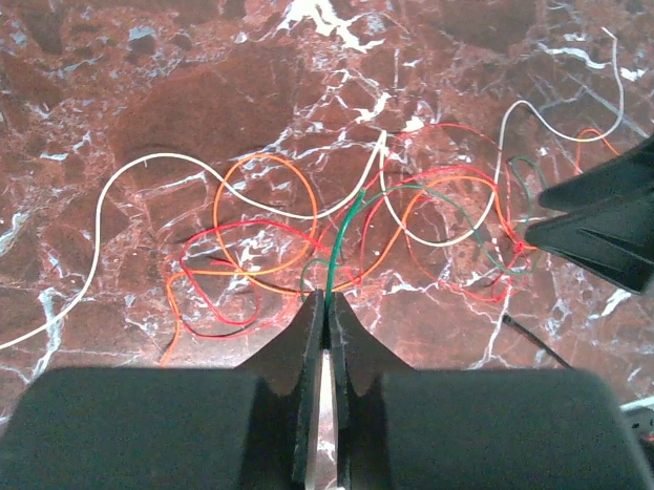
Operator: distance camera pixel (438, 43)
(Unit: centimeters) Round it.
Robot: 39 centimeters
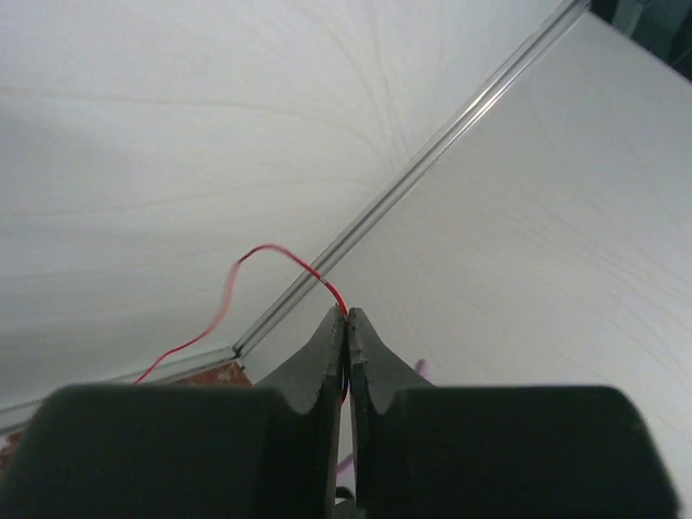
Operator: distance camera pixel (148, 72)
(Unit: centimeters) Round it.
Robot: 31 centimeters
